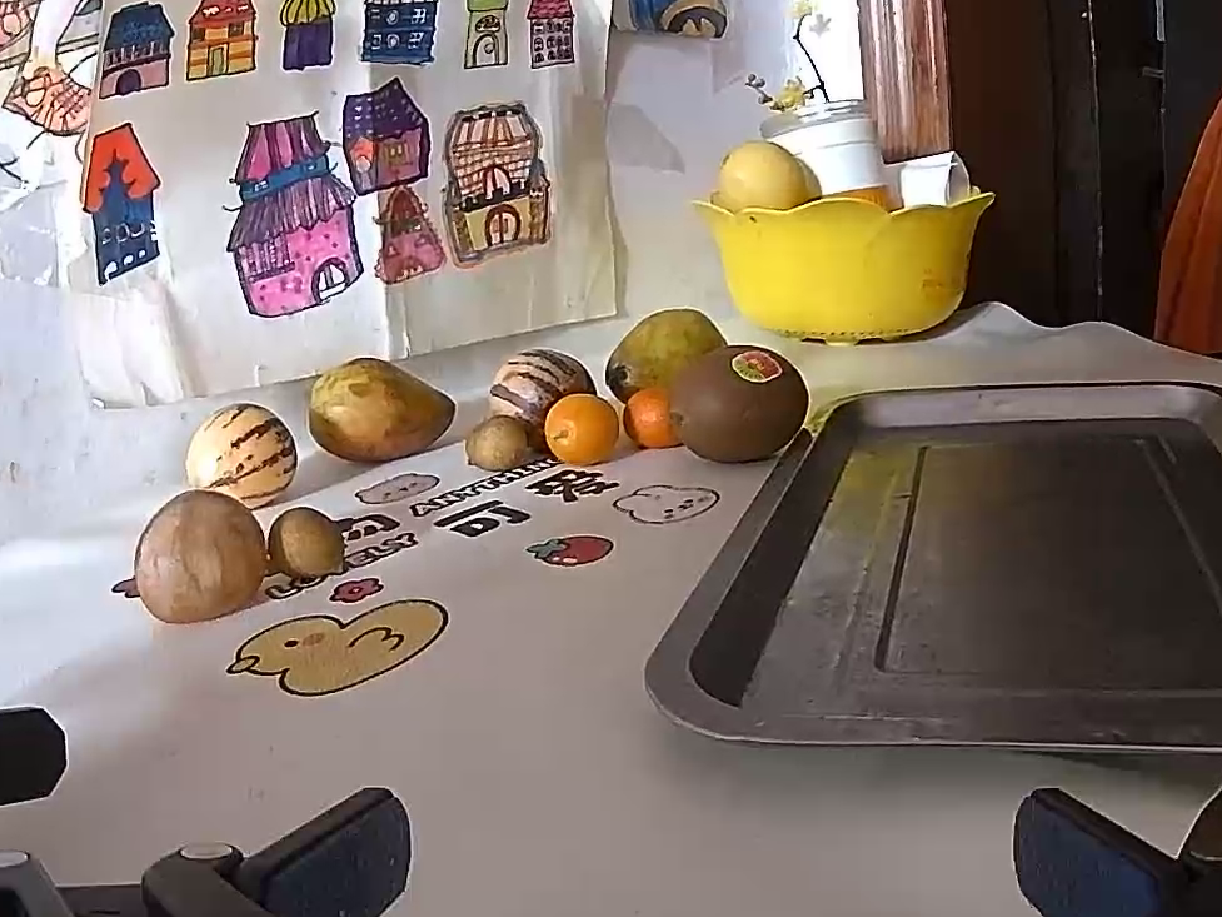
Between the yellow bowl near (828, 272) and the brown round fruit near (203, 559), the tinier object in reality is the brown round fruit.
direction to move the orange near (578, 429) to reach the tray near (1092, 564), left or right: right
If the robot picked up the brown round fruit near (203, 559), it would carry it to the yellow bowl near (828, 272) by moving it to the right in the frame.
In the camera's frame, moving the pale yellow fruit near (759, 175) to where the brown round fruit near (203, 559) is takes 20 cm left, 24 cm down and 26 cm back.
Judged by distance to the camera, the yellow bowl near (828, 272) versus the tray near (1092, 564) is farther.
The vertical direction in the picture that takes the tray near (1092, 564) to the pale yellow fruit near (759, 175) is up.
